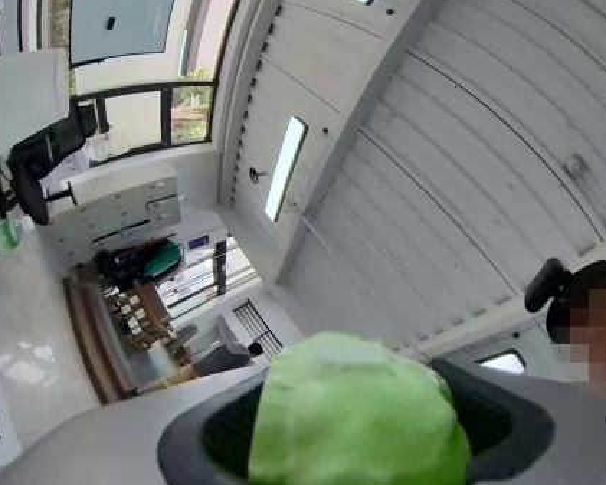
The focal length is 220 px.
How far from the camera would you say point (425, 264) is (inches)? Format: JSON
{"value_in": 64.1}
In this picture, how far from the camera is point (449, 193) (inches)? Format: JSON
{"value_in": 51.1}
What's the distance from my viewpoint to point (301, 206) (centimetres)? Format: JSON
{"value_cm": 233.1}
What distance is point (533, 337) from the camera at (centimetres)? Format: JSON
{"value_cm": 99.0}
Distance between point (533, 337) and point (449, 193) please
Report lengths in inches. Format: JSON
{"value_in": 53.5}
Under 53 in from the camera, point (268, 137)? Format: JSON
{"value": false}
